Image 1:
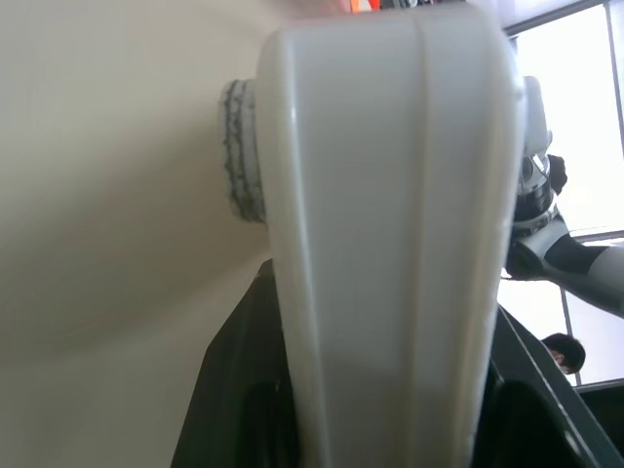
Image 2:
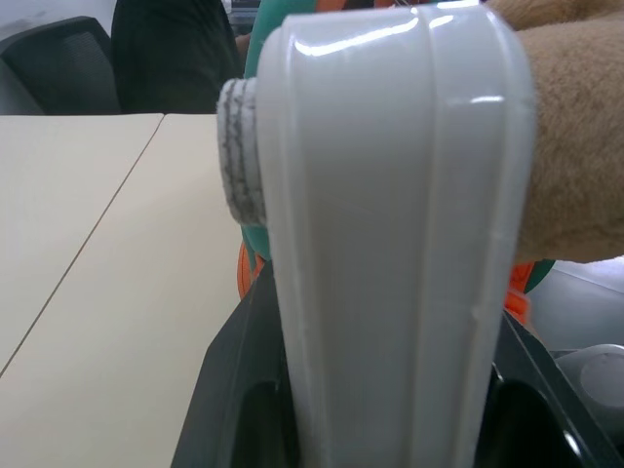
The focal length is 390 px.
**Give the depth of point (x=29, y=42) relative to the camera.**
approximately 803 millimetres

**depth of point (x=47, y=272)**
approximately 350 millimetres

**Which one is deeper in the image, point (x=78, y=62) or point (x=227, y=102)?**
point (x=78, y=62)

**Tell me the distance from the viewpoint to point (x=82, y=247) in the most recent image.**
approximately 375 millimetres

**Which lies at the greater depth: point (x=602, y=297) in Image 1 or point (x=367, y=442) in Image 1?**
point (x=602, y=297) in Image 1

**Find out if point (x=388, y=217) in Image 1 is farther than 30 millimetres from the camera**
yes

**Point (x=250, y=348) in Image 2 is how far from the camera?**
approximately 62 millimetres

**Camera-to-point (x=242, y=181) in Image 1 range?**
approximately 62 millimetres

